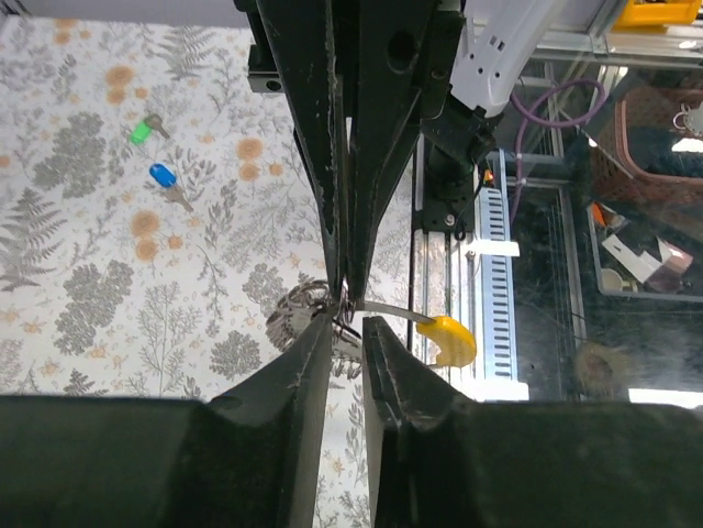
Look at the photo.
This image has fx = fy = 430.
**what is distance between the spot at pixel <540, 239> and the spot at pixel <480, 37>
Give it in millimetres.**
Approximately 276 mm.

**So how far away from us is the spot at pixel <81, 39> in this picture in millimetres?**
The camera is 713 mm from the spot at pixel <81, 39>.

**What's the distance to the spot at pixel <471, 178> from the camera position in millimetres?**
The spot at pixel <471, 178> sits about 603 mm away.

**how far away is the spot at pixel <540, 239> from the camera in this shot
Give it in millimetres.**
I'd say 582 mm.

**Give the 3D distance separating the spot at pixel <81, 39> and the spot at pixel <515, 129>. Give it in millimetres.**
It's about 731 mm.

